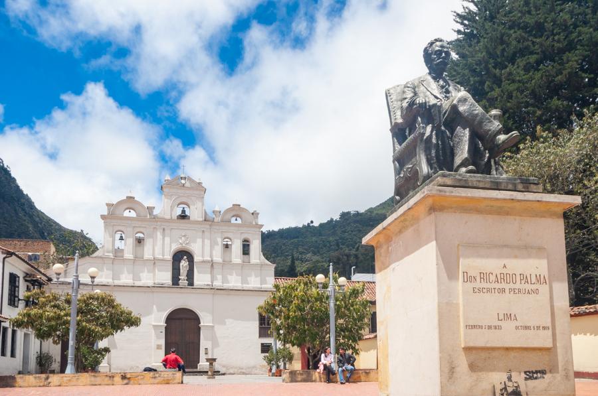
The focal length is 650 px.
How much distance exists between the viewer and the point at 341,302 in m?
26.0

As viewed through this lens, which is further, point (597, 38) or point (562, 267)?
point (597, 38)

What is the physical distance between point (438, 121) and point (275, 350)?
2780 centimetres

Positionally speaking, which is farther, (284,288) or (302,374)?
(284,288)

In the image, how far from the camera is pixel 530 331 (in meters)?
4.52

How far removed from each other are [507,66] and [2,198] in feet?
182

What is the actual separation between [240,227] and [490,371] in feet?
113

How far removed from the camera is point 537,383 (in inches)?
175

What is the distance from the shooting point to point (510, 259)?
4.64 metres

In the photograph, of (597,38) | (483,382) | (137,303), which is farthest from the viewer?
(137,303)

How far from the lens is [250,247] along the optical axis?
38.6 m

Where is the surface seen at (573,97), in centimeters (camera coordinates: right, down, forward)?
(1052, -388, 2492)

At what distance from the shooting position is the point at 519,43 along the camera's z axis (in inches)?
1046

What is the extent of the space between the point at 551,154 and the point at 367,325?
10.4m

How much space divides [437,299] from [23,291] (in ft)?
92.8

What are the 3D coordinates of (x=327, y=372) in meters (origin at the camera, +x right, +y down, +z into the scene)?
(0.82, 5.05, 18.75)

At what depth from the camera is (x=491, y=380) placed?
440 cm

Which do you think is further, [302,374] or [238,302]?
[238,302]

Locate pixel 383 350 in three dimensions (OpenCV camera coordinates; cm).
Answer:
(70, 127, 539)

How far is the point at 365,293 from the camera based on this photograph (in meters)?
40.2

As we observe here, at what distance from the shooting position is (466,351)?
4406 mm

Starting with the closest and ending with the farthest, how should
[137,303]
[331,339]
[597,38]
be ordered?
[331,339]
[597,38]
[137,303]

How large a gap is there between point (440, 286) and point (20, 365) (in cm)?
2849
